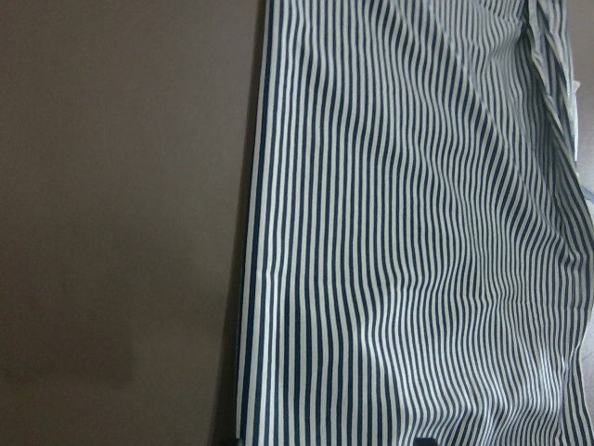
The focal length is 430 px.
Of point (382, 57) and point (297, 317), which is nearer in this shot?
point (297, 317)

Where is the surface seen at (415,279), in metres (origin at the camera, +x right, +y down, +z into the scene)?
(0.078, 0.035, 0.285)

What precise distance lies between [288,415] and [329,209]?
11.6cm

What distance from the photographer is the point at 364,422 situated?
0.788ft

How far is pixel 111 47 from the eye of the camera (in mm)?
209

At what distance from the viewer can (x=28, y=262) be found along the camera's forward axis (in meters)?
0.179

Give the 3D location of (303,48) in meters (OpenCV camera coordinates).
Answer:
(0.003, -0.109, 0.266)

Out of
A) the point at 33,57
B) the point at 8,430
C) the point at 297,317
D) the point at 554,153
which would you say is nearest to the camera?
the point at 8,430

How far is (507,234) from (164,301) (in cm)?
27.6

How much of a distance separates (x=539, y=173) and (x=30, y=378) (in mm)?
387

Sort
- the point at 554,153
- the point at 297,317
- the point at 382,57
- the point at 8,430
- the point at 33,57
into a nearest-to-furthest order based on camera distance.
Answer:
the point at 8,430 → the point at 33,57 → the point at 297,317 → the point at 382,57 → the point at 554,153

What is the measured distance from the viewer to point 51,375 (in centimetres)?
17.8

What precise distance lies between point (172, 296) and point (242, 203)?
0.061 metres

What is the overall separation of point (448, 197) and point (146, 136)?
0.213m

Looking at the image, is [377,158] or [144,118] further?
[377,158]

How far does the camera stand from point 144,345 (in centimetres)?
19.8

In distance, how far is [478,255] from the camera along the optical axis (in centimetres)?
32.4

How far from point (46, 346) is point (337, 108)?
0.203 meters

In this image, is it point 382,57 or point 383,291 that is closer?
point 383,291

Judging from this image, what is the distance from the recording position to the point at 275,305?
0.758 ft

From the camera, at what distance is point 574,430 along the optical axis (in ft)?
1.189

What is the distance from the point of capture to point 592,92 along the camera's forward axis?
46.9 cm

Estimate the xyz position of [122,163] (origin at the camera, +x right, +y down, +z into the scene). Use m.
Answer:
(-0.083, -0.029, 0.204)
